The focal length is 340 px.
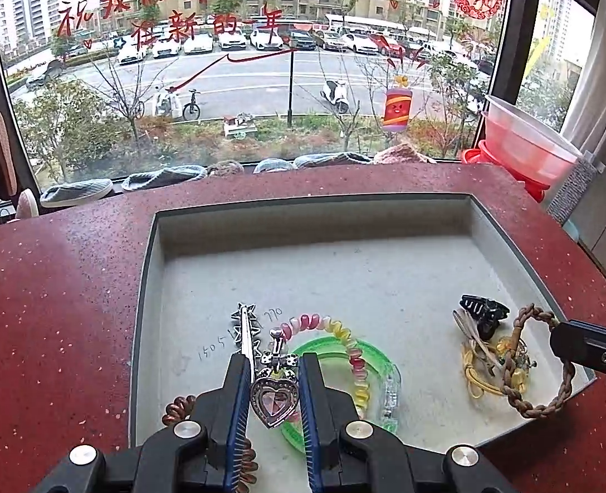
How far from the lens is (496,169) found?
1.487 ft

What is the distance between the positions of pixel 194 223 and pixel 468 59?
1212mm

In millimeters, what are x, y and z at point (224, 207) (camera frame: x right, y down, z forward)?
(-62, -32, 266)

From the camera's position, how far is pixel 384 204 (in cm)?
29.6

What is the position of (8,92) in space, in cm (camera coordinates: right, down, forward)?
(-88.8, -51.1, 68.9)

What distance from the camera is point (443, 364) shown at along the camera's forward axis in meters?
0.209

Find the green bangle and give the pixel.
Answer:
[375, 363]

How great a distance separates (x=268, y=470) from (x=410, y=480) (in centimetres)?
12.3

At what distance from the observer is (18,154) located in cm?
80.8

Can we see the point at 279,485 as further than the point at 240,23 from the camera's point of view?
No

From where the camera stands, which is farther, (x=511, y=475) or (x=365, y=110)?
(x=365, y=110)

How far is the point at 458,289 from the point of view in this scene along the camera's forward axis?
26.2cm

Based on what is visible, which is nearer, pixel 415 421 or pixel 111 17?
pixel 415 421

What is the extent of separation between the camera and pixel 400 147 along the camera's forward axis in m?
1.165

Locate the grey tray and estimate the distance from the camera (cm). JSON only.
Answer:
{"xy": [327, 221], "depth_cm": 28.9}

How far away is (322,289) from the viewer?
0.249 m

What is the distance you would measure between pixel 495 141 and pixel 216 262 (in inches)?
40.10

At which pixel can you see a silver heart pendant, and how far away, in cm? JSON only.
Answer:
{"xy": [274, 399], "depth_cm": 12.0}

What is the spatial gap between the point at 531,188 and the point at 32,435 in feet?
4.088

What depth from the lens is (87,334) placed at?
204 mm
